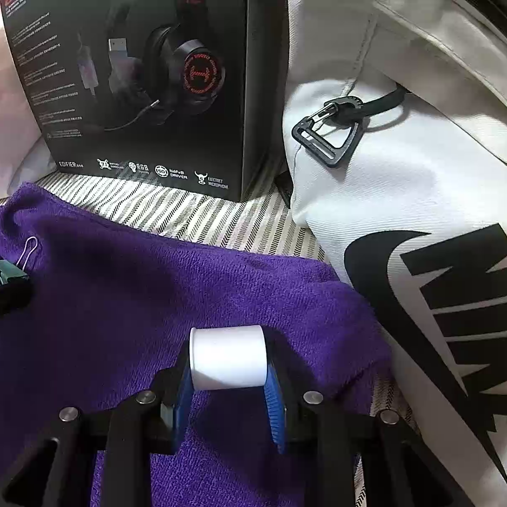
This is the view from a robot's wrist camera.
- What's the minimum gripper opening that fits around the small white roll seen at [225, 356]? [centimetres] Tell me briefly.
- Looks like 3.1 centimetres.
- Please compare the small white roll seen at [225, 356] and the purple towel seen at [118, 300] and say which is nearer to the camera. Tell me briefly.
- The small white roll, it seems.
